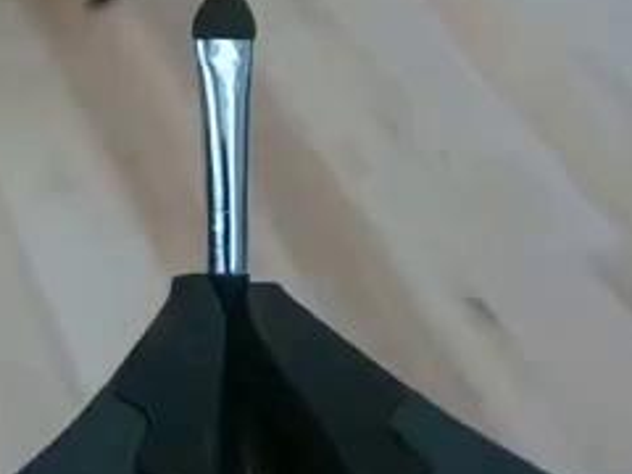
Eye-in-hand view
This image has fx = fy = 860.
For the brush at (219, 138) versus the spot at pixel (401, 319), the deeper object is the spot at pixel (401, 319).
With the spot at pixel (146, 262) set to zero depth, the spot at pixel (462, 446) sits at -24.7 cm.
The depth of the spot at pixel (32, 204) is 31.7 cm.
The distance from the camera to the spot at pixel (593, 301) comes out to 35.4 cm.
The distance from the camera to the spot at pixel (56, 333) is 29.5 cm.
